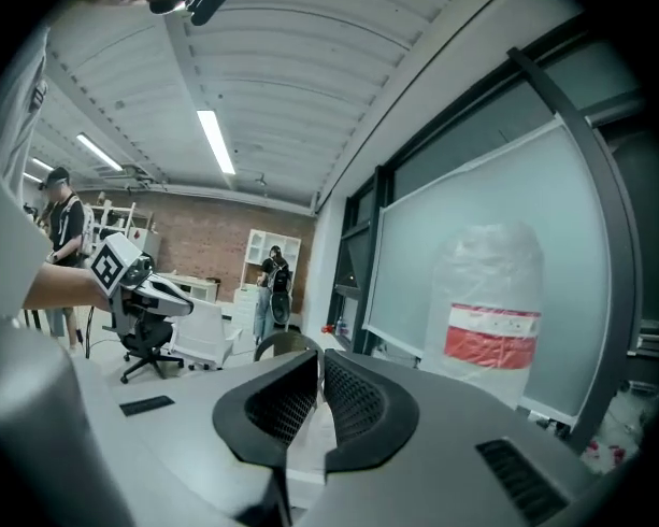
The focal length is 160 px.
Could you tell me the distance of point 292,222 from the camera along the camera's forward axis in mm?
3277

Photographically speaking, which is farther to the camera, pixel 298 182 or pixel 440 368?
pixel 298 182

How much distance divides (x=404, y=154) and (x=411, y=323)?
1.548 m

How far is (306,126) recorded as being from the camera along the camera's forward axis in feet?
4.959

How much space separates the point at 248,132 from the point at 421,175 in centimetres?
204.0

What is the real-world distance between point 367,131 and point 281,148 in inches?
46.60

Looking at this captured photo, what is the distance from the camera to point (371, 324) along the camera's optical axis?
1.495 m

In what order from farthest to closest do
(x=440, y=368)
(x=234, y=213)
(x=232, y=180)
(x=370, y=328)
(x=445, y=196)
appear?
(x=234, y=213)
(x=232, y=180)
(x=370, y=328)
(x=445, y=196)
(x=440, y=368)

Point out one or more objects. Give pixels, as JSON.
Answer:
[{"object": "bottle", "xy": [497, 315]}]

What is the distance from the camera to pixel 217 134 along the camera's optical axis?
1261mm

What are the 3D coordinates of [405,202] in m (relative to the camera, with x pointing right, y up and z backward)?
(0.663, 0.531, -1.299)

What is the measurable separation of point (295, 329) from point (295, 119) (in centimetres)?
331.5

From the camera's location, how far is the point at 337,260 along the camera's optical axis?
97.38 inches

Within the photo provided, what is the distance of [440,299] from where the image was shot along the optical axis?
0.303m

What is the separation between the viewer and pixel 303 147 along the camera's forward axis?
1.850 m

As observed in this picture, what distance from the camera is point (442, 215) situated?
3.036 feet

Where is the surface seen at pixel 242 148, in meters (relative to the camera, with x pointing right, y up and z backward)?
(-1.223, 1.634, -1.871)

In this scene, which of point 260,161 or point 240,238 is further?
point 240,238
